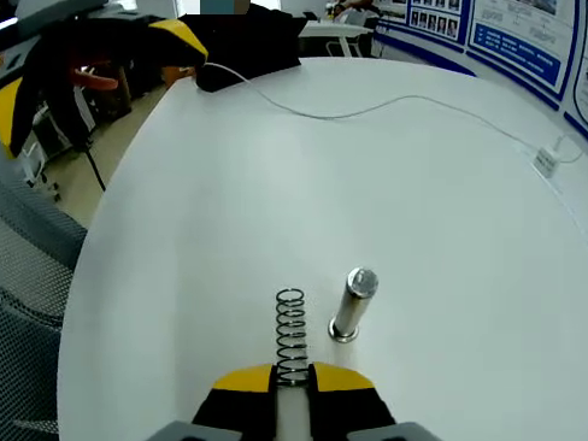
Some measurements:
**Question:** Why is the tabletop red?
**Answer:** It isn't red; it's white.

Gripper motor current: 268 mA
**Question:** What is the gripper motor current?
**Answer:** 268 mA

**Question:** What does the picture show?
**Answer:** A gripper with yellow and black fingers is at a coiled metal spring on a white table, next to an upright metal pin, with a white cable running across the table behind.

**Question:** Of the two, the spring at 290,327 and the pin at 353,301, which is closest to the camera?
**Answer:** The pin.

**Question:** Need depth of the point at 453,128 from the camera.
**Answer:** 29.3 cm.

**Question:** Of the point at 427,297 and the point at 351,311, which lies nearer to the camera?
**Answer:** The point at 351,311.

